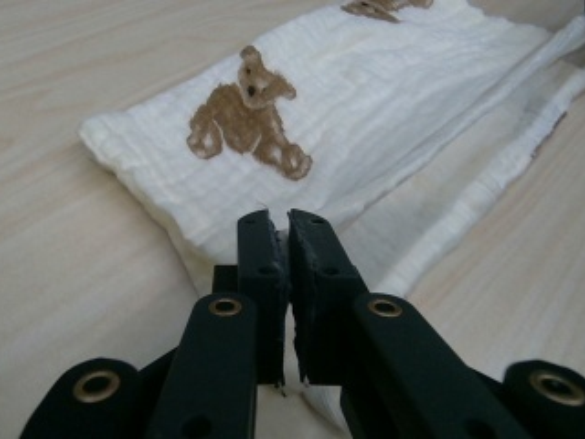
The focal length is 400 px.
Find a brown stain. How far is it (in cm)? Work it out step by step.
Pixel: (234, 119)
Edge pixels: (213, 92), (310, 166)
Size in pixels = √((310 − 213)² + (166 − 92)²) = 122 px
Physical size ≈ 6.2 cm
Depth = focal length × physical size ÷ size in pixels = 400 × 6.2 ÷ 122 = 20.3 cm
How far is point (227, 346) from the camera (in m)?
0.06
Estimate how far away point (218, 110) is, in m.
0.20
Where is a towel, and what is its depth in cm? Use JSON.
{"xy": [329, 125], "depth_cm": 20.3}
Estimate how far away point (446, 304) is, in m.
0.15
